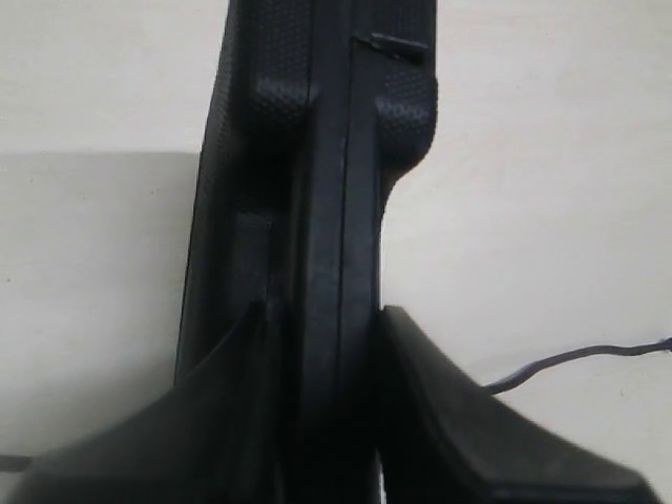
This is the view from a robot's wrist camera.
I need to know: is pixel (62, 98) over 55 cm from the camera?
No.
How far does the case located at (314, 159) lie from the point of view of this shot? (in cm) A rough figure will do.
12 cm.
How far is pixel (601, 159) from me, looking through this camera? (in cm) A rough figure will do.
53 cm.
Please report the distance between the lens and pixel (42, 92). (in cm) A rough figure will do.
32 cm.
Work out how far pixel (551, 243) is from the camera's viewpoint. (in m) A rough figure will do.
0.47 m.
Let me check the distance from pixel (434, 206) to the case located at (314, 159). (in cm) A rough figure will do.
32 cm.
